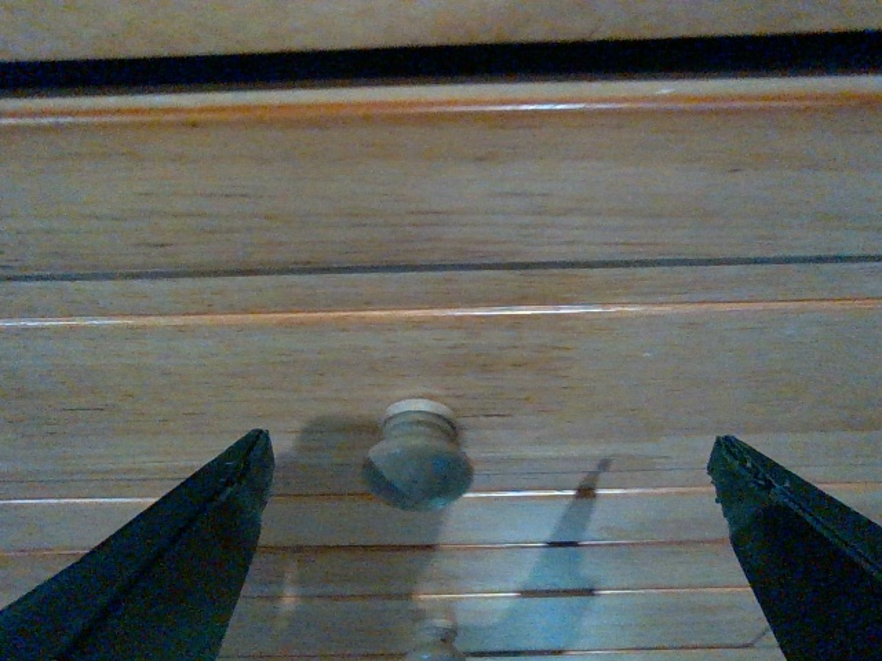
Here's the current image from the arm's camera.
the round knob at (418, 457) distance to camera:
4.6 in
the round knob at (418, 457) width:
0.9 in
